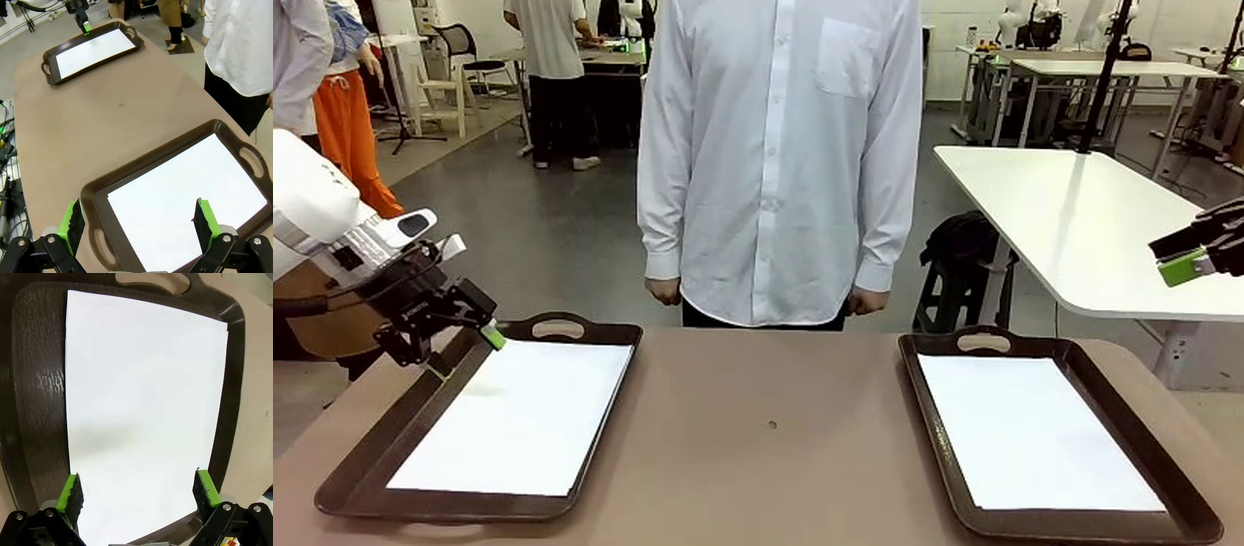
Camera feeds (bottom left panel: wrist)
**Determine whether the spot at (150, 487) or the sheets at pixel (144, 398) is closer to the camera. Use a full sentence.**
In this photo, of the spot at (150, 487) and the sheets at pixel (144, 398), the one closer to the camera is the sheets at pixel (144, 398).

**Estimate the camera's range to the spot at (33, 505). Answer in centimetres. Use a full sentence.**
The estimated depth of the spot at (33, 505) from the camera is 16.6 cm.

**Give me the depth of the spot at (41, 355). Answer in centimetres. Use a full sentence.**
The z-distance from the camera to the spot at (41, 355) is 14.5 cm.

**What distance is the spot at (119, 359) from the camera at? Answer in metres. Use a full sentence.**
From the viewpoint of this photo, the spot at (119, 359) is 0.179 m away.

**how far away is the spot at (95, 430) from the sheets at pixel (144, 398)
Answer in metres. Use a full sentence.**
The straight-line distance between the sheets at pixel (144, 398) and the spot at (95, 430) is 0.059 m.

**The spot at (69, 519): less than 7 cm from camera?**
no

